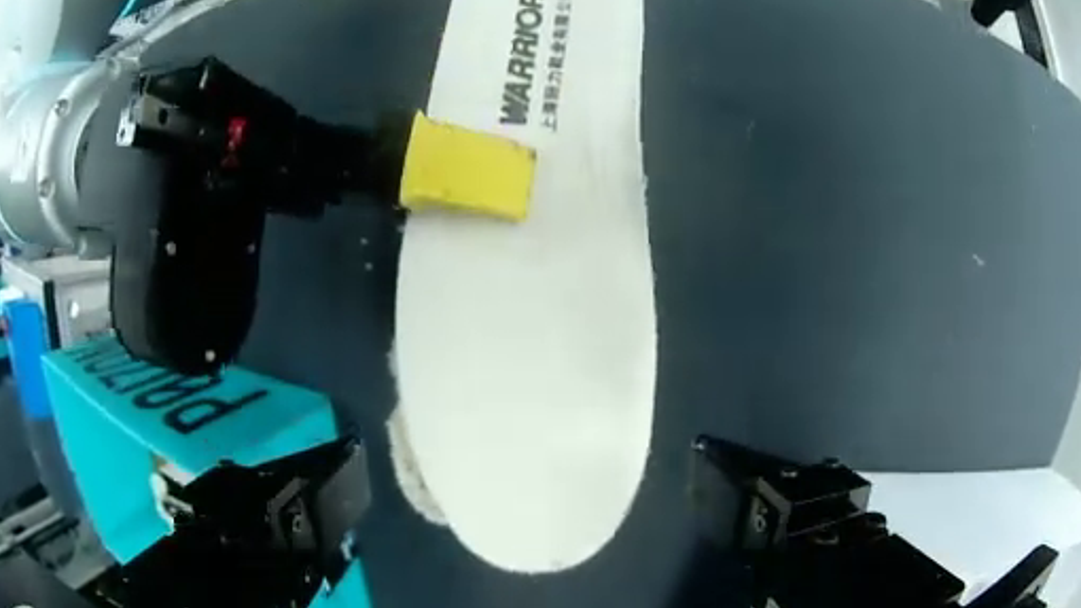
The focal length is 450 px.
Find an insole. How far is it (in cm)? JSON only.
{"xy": [526, 236], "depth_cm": 13.4}
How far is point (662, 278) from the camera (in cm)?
27.9
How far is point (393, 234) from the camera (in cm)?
31.7
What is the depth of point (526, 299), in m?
0.14
